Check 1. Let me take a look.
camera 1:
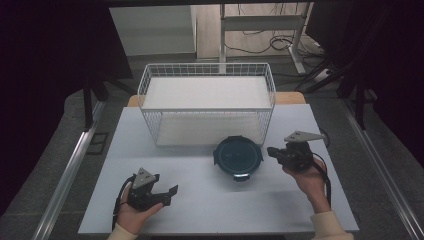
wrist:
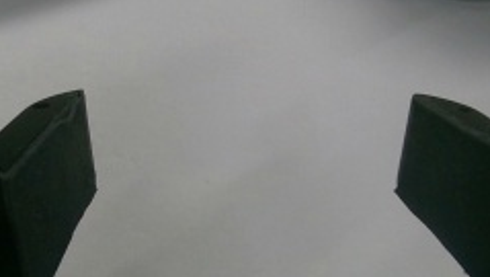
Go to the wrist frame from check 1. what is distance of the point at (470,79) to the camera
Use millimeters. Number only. 218
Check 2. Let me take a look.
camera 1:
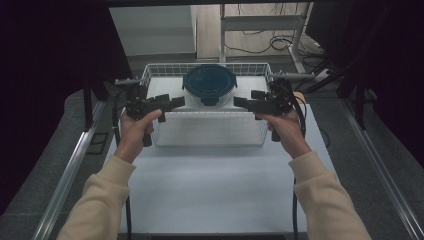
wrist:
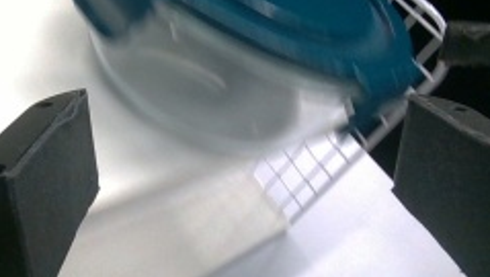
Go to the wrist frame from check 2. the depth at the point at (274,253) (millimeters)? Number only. 445
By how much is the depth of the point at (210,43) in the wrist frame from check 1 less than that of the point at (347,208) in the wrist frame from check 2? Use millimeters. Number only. 347
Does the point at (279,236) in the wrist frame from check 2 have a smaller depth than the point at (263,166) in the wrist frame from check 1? nope
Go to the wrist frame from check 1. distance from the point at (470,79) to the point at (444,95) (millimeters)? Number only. 20
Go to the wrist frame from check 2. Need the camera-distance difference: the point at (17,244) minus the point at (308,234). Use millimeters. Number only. -421
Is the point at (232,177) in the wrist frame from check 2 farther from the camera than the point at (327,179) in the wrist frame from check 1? yep
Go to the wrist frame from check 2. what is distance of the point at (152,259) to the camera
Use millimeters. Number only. 358
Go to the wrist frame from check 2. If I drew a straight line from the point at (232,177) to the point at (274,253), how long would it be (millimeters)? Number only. 86
